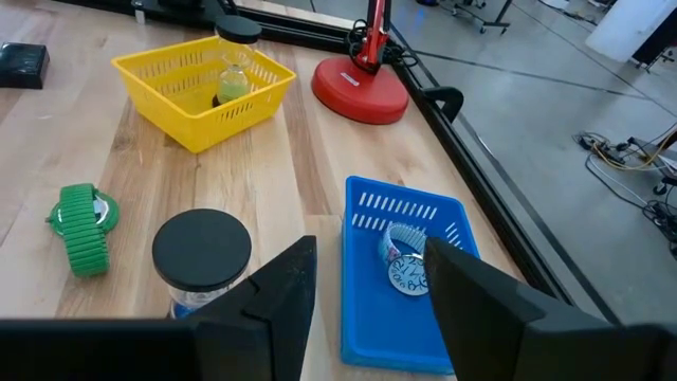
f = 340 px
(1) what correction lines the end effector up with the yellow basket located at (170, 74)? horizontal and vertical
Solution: Just 195 millimetres to the left and 46 millimetres up.
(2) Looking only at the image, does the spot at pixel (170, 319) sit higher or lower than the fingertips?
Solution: The spot at pixel (170, 319) is lower in the image.
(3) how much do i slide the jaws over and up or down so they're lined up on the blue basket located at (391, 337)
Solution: You'd go 30 millimetres to the right and 143 millimetres down.
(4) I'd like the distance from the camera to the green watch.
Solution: Somewhere near 226 millimetres.
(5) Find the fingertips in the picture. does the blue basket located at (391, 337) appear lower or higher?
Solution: In the picture, the blue basket located at (391, 337) appears lower than the fingertips.
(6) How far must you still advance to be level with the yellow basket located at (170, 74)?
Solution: Estimated 299 millimetres.
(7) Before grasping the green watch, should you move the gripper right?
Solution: nope
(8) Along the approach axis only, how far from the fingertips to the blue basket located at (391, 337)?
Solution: Approximately 115 millimetres.
